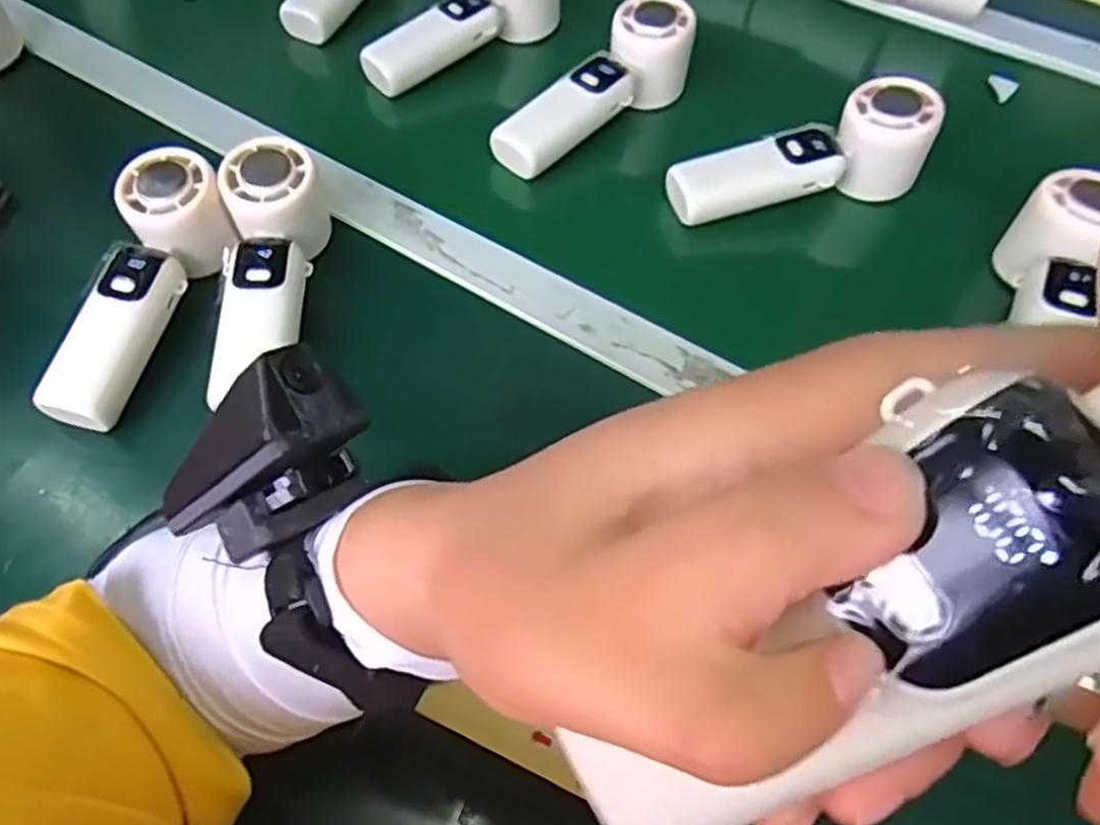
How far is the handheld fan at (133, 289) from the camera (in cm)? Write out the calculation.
Endpoints: (195, 151), (89, 431)
Real size ≈ 17.1 cm
Size in pixels = √((195 − 89)² + (431 − 151)²) = 299 px
Focal length ≈ 770 px
Distance from the camera = focal length × real size ÷ size in pixels = 770 × 17.1 ÷ 299 = 44.0 cm
